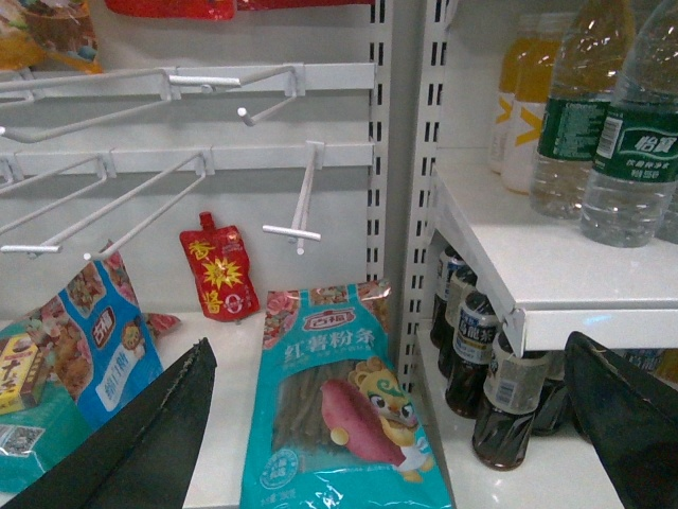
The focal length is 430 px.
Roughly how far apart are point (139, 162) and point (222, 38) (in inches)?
7.55

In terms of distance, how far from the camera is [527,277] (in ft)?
1.112

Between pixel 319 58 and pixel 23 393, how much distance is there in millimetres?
510

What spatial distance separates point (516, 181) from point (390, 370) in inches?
10.79

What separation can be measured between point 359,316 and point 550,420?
0.932 feet

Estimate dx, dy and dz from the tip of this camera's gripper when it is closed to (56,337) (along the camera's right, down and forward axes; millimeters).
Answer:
(-249, 38, 248)

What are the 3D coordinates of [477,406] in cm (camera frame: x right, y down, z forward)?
(17.2, 19.0, 56.7)

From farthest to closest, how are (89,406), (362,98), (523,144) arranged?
(362,98) → (523,144) → (89,406)

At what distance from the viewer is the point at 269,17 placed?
50.0 centimetres

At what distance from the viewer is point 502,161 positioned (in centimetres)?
54.1

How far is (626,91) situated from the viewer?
33.2 cm

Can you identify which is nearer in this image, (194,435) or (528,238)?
(194,435)

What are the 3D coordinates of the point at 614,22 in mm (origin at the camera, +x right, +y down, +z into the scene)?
(222, -202, 350)

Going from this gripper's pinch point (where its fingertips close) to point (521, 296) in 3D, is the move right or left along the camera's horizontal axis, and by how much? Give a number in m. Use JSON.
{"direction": "right", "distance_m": 0.120}

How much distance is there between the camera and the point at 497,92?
56.2 centimetres

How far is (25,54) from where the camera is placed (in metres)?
0.478

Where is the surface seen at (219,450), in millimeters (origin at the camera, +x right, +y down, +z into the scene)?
(-144, 209, 476)

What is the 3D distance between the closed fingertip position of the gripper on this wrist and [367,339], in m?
0.472

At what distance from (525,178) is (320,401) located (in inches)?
13.62

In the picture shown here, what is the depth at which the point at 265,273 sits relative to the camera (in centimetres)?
68.8

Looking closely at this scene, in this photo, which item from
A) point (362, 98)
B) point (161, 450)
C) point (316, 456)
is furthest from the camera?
point (362, 98)

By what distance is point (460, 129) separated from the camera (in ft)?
1.933

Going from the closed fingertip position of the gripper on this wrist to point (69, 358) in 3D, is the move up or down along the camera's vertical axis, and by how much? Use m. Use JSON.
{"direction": "down", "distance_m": 0.057}

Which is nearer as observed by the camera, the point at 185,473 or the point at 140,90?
the point at 185,473

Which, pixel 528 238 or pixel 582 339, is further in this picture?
pixel 528 238

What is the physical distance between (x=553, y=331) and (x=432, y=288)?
1.361 feet

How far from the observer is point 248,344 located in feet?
2.107
